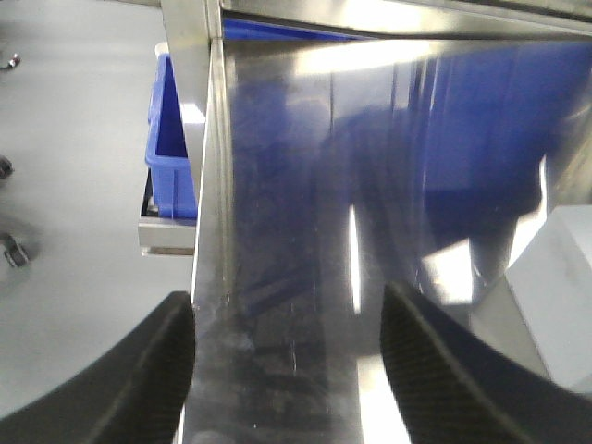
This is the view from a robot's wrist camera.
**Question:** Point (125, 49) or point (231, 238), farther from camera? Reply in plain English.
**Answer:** As for point (125, 49) and point (231, 238), the farther away is point (125, 49).

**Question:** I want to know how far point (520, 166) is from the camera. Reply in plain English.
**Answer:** In camera coordinates, point (520, 166) has a depth of 42.6 cm.

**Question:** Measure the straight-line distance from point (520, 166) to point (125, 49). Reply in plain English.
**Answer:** The real-world distance between point (520, 166) and point (125, 49) is approximately 171.0 cm.

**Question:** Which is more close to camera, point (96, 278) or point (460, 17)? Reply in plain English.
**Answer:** Of point (96, 278) and point (460, 17), the camera is closer to point (460, 17).

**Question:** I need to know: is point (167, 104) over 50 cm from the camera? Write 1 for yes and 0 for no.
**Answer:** 1

